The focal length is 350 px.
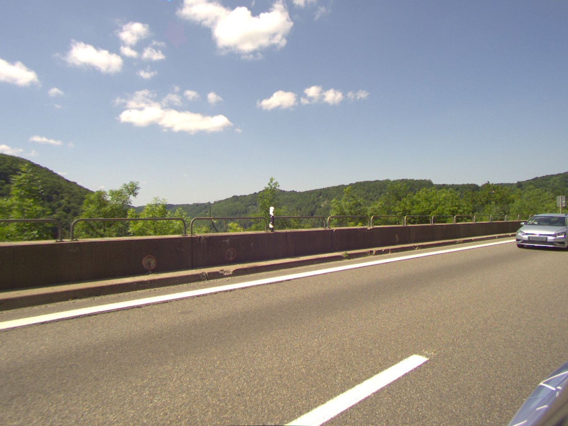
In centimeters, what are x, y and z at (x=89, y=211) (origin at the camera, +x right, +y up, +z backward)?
(-842, 8, -1487)

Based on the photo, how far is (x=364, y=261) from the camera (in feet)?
34.0

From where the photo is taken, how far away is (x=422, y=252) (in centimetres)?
1251

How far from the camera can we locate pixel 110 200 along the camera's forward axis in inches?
609

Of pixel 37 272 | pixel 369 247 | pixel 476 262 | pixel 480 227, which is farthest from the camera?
pixel 480 227

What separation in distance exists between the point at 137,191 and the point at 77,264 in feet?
33.4

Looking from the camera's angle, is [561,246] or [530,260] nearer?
[530,260]

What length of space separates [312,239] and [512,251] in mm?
7788

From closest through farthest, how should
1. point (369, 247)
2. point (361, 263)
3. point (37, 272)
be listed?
point (37, 272) → point (361, 263) → point (369, 247)

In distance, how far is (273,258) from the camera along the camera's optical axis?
31.2 feet

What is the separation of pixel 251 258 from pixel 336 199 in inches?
527

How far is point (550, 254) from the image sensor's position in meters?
12.5

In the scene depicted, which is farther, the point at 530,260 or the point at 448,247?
the point at 448,247

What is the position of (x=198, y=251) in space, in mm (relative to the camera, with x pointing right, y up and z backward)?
(-1966, -844, -7990)

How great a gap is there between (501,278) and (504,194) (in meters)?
47.9

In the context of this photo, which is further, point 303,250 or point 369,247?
point 369,247

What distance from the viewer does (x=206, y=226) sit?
14.5 m

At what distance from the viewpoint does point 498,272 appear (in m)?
8.81

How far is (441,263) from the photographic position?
33.5 feet

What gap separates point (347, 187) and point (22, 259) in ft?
58.6

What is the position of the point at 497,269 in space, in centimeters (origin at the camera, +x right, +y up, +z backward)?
(541, -139, -925)

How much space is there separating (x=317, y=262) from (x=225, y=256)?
2.68 metres

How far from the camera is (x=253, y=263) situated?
862 cm
